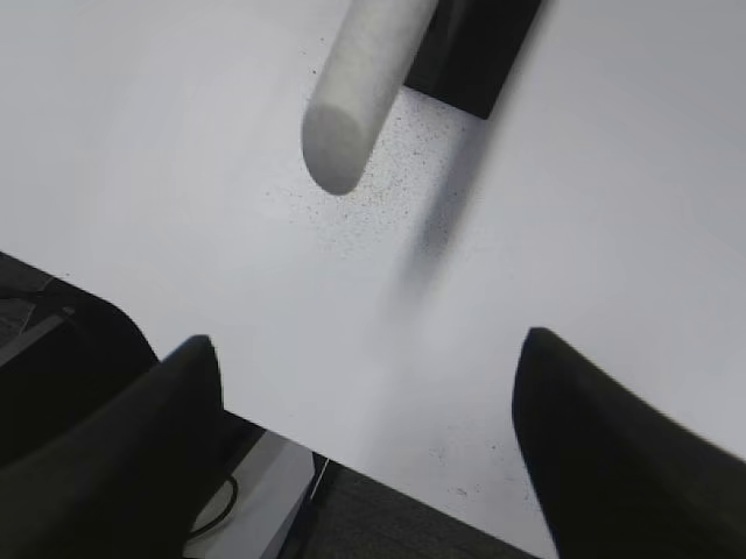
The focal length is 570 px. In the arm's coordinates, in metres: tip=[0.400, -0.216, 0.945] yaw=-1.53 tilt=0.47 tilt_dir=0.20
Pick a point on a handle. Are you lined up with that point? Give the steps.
Handle: at (374, 49)
Where the gripper would land: (389, 319)
Gap right in the image: about 0.001 m
Gap up in the image: about 0.077 m
Image right, in the arm's axes = (cos(yaw), sin(yaw)) = (cos(-1.53), sin(-1.53)) = (0.041, -0.999)
Image up, in the arm's axes = (-sin(yaw), cos(yaw)) = (0.999, 0.041)
Move = gap right * image right + gap up * image up = 0.001 * (0.041, -0.999) + 0.077 * (0.999, 0.041) = (0.077, 0.002) m
Goal = tip + move = (0.400, -0.216) + (0.077, 0.002) = (0.477, -0.214) m
Length of the move = sqrt(0.077^2 + 0.002^2) = 0.077 m
Lined up (within 0.02 m)? 0.077 >= 0.02, so no
